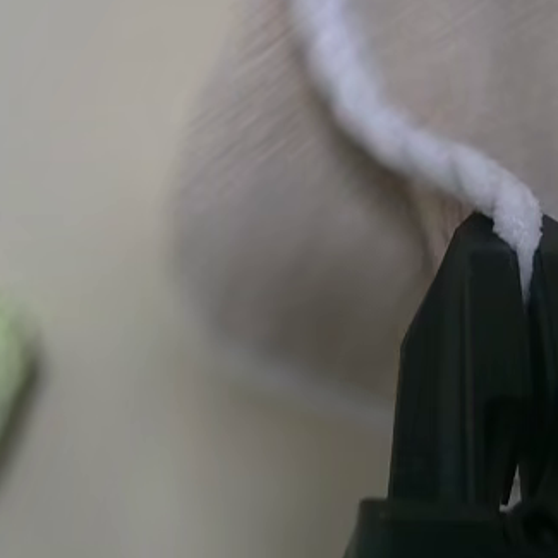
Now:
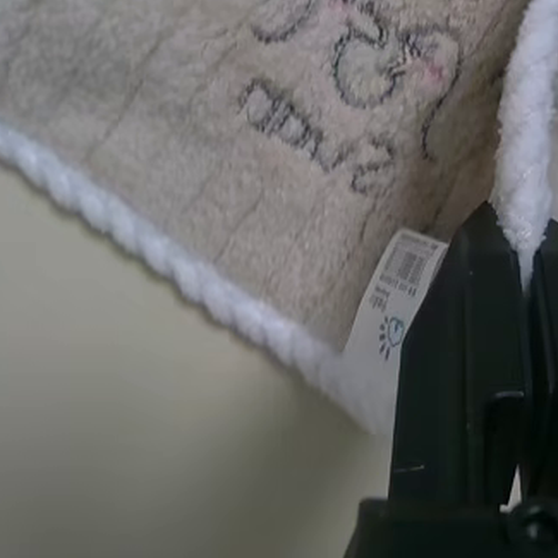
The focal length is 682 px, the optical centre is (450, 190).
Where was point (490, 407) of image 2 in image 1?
on the gripper
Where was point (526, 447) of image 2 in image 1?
on the gripper
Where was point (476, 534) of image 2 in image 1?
on the gripper
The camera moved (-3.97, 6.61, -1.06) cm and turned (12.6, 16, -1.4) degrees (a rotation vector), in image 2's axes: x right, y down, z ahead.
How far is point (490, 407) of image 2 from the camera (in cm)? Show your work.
Same point in image 1: it moves with the camera, so can't triangulate
Depth by eye ≈ 8.0 cm
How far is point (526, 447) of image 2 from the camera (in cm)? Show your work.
Same point in image 1: it moves with the camera, so can't triangulate
Depth by eye ≈ 8.8 cm
